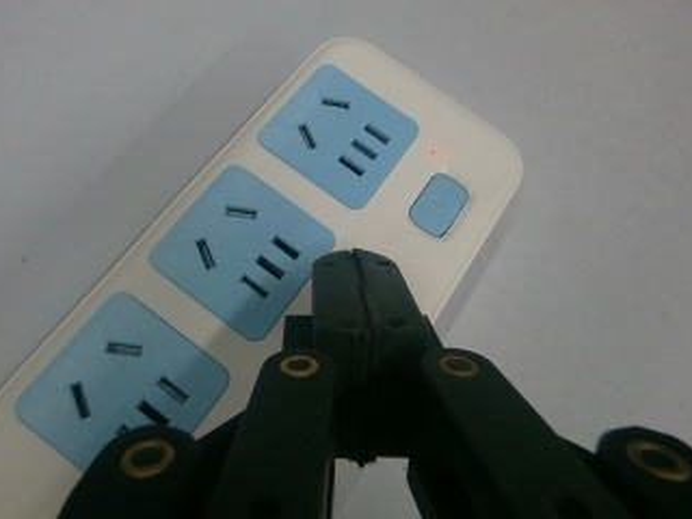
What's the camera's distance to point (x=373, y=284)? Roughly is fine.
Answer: 9 cm
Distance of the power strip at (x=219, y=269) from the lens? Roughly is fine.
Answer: 11 cm
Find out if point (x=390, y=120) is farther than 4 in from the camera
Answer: yes
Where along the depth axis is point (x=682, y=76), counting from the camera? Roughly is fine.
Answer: 20 cm
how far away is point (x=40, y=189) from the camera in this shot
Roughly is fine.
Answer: 14 cm
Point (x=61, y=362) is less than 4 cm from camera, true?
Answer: no
